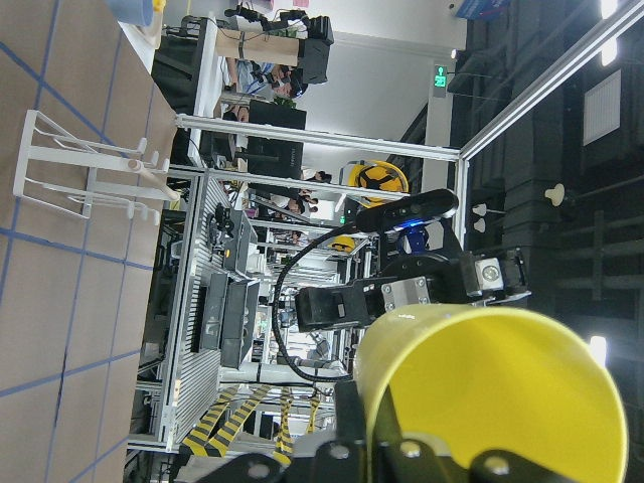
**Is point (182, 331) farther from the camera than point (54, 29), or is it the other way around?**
point (182, 331)

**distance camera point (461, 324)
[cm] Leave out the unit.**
19.6

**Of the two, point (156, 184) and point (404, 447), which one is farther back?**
point (156, 184)

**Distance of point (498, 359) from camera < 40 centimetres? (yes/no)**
yes

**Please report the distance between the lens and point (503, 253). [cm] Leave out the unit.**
32.5

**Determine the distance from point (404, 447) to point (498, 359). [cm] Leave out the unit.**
9.0

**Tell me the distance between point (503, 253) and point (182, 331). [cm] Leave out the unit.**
179.4

